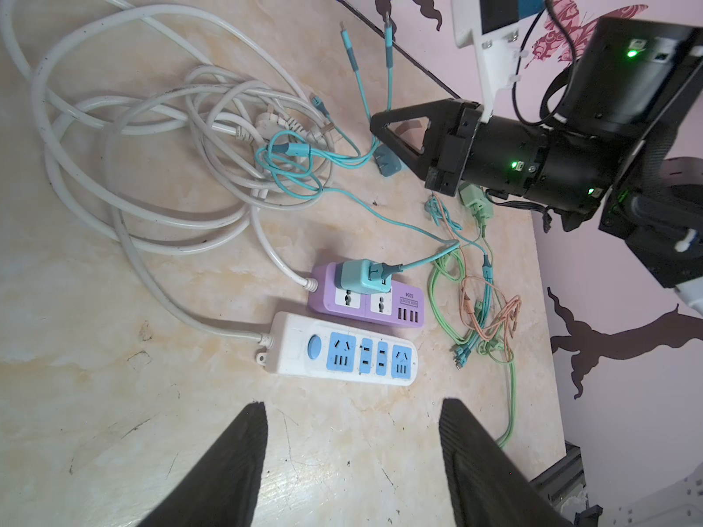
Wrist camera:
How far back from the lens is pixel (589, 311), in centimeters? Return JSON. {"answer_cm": 72.3}
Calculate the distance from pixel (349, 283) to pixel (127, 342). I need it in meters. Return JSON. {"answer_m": 0.183}
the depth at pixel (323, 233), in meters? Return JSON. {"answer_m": 0.348}
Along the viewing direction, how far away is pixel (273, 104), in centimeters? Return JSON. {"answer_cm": 31.3}
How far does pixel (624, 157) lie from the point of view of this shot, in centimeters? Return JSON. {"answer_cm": 21.0}
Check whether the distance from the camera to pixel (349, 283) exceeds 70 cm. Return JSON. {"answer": false}
